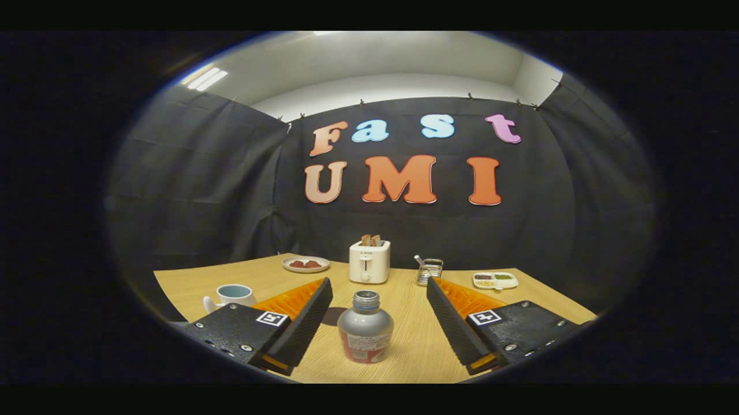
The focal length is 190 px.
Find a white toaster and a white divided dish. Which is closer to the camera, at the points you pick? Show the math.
White toaster: at (369, 261), depth ≈ 59.6 cm
White divided dish: at (495, 280), depth ≈ 53.0 cm
Depths: 53.0 < 59.6
Closer: white divided dish
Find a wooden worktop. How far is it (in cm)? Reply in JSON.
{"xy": [415, 346], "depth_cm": 25.4}
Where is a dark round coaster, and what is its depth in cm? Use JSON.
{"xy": [333, 316], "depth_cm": 37.2}
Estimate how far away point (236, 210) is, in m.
0.869
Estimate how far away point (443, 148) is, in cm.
82.8
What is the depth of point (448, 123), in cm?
82.0
